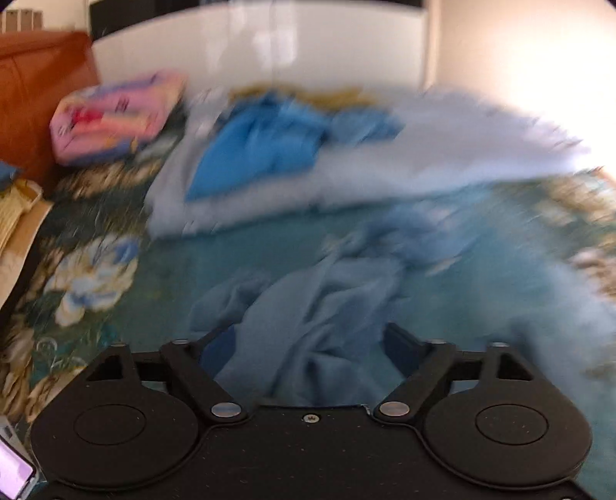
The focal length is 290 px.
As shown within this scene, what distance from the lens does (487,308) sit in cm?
28.6

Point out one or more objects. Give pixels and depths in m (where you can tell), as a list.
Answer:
- teal floral bedspread (96, 277): 0.343 m
- orange headboard (34, 96)
- bright blue garment (261, 145): 0.348 m
- crumpled light blue garment (320, 319)
- pale blue duvet (424, 154): 0.495 m

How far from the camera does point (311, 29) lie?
1.272 meters

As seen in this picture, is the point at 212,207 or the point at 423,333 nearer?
the point at 423,333

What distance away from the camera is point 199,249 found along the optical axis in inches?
14.96

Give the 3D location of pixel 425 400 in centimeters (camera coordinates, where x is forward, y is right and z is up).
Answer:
(6.2, 2.9, -3.7)

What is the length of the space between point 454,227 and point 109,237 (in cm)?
57.7

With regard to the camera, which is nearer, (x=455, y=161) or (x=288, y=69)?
(x=455, y=161)

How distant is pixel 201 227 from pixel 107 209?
1.027 feet

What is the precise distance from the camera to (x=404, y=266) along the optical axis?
34.7cm

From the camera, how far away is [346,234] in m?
0.396

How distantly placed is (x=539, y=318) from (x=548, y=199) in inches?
14.98

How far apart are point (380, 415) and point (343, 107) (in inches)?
29.45

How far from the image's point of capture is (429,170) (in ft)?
1.456

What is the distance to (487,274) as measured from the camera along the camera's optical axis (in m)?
0.324

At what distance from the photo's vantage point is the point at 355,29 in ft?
4.326

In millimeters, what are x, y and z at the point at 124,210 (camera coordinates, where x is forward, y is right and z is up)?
(476, -373, 90)
